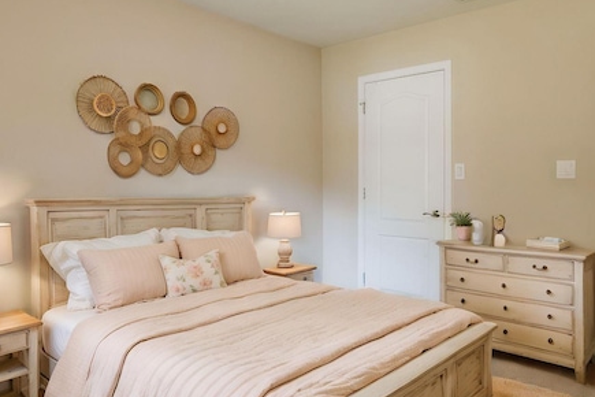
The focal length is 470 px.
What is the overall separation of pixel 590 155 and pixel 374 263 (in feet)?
6.86

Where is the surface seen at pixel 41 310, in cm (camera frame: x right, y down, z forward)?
(-149, 65, 289)

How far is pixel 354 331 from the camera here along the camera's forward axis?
85.2 inches

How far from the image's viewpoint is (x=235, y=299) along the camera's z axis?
2.75 m

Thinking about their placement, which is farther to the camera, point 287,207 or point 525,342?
point 287,207

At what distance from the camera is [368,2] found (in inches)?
140

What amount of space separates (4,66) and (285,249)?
230 centimetres

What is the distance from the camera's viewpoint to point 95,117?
3229mm

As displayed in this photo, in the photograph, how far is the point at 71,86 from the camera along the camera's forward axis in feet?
10.3

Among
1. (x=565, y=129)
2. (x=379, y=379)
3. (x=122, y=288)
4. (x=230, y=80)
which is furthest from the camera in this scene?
(x=230, y=80)

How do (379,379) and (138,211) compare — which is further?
(138,211)

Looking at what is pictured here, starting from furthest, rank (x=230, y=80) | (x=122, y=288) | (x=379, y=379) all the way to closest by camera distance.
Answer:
(x=230, y=80) → (x=122, y=288) → (x=379, y=379)

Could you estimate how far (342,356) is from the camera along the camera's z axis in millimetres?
1924

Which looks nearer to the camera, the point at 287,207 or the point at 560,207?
the point at 560,207

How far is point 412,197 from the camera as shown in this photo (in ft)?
13.6

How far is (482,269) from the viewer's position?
3293 mm

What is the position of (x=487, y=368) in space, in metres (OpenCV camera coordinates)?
(1.03, 0.92, 2.45)

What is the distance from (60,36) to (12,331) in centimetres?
179

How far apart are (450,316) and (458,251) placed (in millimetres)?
1092

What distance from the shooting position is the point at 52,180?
3.06 m

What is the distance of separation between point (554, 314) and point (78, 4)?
3.69 metres

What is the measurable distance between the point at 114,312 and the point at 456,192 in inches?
106

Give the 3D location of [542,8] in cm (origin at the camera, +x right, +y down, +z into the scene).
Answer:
(181, -140, 331)
